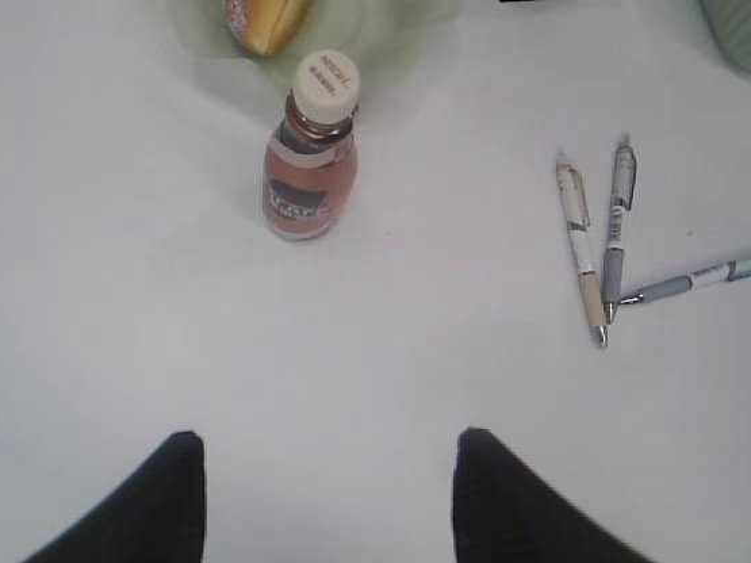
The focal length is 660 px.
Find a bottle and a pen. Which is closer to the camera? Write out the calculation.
Bottle: pixel (310, 161), depth: about 36.6 cm
Pen: pixel (571, 192), depth: about 49.8 cm
Depths: 36.6 < 49.8
Closer to the camera: bottle
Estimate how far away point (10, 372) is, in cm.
43.3
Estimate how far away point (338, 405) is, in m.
0.449
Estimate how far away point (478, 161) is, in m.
0.501
